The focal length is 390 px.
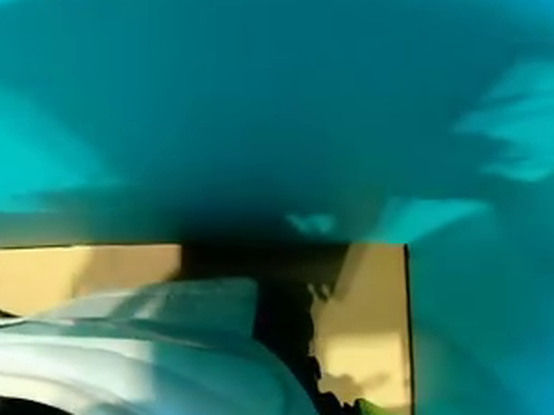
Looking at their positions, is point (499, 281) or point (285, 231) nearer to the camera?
point (499, 281)

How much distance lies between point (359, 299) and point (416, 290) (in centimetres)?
2.4

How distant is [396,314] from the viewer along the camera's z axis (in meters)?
0.154

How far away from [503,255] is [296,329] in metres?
0.089

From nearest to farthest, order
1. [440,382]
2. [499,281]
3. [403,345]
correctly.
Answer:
[499,281]
[440,382]
[403,345]

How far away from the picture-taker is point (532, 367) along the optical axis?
7.2cm

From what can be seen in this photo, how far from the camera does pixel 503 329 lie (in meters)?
0.087

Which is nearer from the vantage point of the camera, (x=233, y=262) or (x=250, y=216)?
(x=250, y=216)

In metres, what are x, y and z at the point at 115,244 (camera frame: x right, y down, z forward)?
(-0.070, 0.014, 0.157)

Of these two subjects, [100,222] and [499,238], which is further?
[100,222]

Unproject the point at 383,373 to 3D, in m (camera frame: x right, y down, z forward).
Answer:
(0.044, 0.069, 0.148)

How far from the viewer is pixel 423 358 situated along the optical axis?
13.7cm

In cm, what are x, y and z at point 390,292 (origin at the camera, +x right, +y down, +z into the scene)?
(4.8, 3.5, 15.6)

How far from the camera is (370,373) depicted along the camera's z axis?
14.8 centimetres

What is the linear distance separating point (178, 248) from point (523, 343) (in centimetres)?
13.1

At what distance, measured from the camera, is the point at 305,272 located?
0.158 m

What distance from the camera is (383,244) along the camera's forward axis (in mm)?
160

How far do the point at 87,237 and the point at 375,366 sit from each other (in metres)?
0.131

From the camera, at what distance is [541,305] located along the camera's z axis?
0.072 meters

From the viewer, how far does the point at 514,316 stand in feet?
0.272

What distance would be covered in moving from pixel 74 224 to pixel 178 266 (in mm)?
47

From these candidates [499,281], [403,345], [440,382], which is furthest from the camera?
[403,345]

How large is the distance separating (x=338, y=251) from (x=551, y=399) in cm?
10.6
